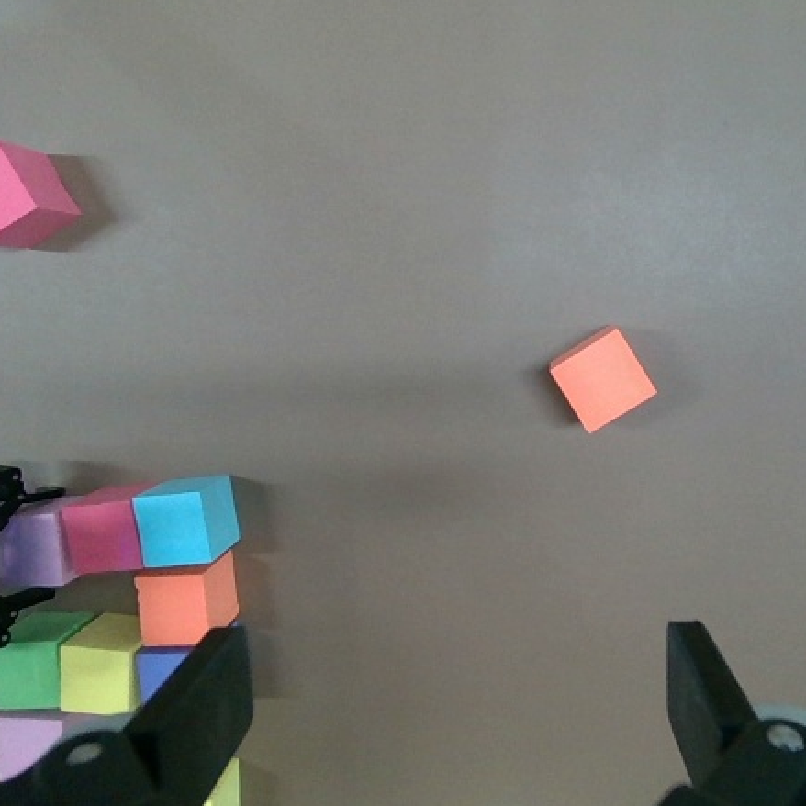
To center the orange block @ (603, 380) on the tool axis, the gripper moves 8.9 cm to the right and 1.1 cm up.
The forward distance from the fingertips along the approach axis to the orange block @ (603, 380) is 39.0 cm.
